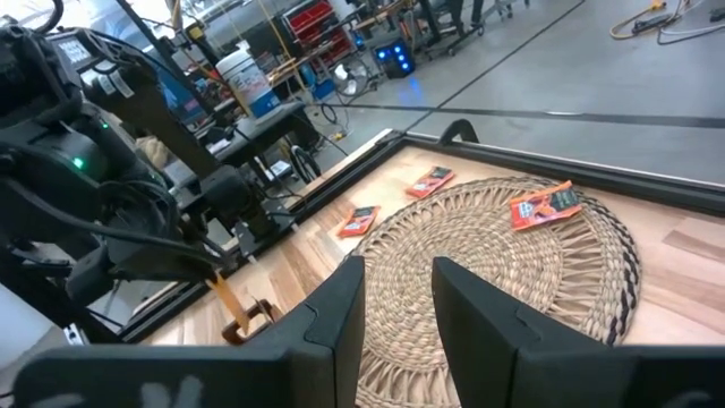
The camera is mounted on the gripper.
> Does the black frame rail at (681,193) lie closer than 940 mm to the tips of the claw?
yes
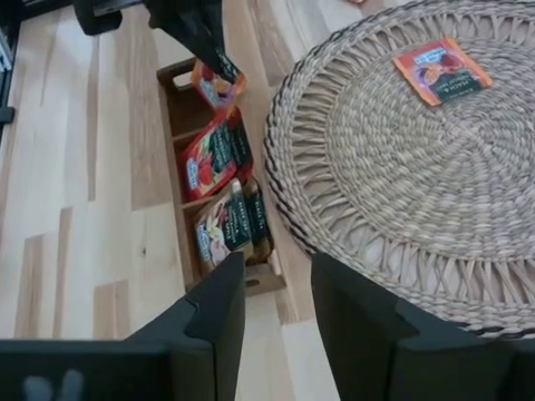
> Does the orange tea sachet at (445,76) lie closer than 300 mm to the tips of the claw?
no
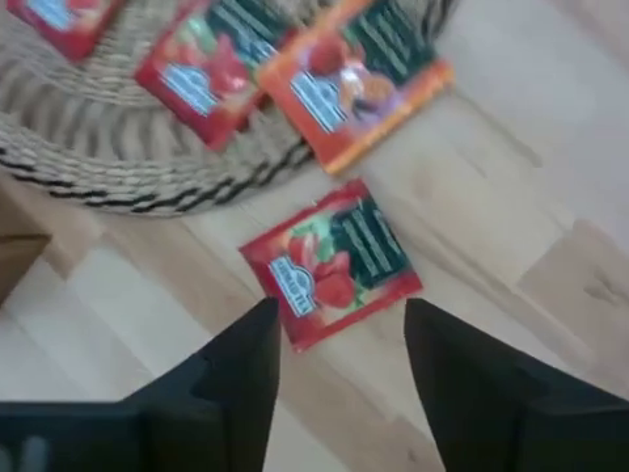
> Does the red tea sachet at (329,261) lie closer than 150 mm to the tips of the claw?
yes
